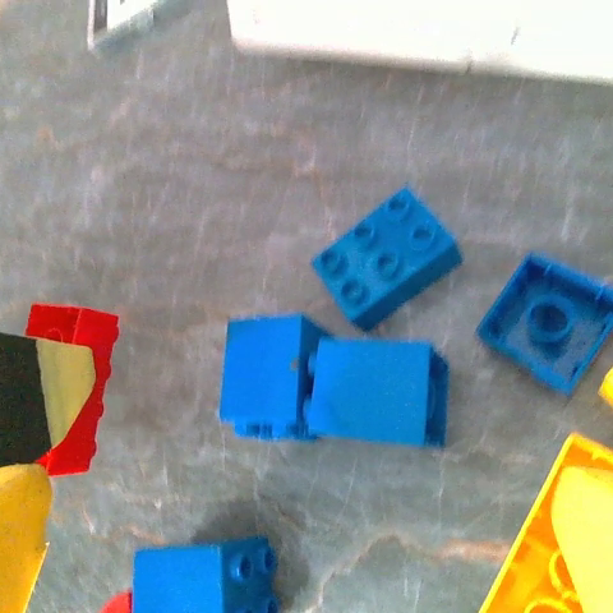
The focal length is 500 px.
> Using pixel coordinates with the origin at the top-left corner, does the blue lego at 221,577 have a larger x value than the small blue plastic brick at 553,316?
no
> To grab the small blue plastic brick at 553,316 from the side while staying clear of the blue lego at 221,577, approach from its right or left side, camera's view?
right
